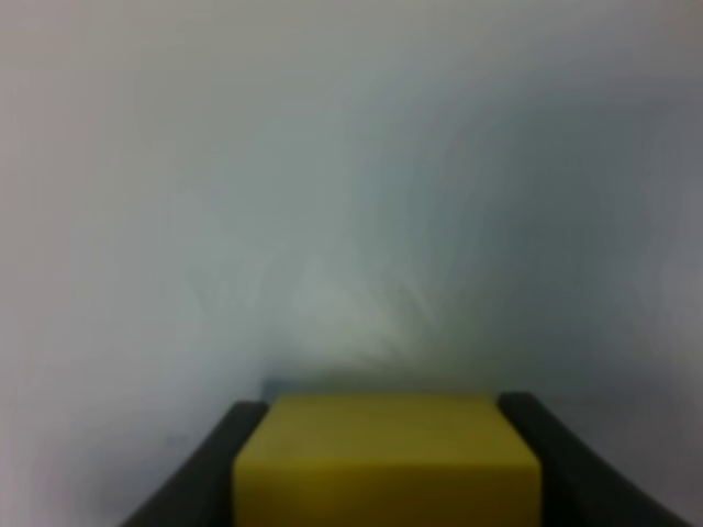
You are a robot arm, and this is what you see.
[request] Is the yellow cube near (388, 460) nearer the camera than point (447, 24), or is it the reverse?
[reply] The yellow cube near (388, 460) is closest.
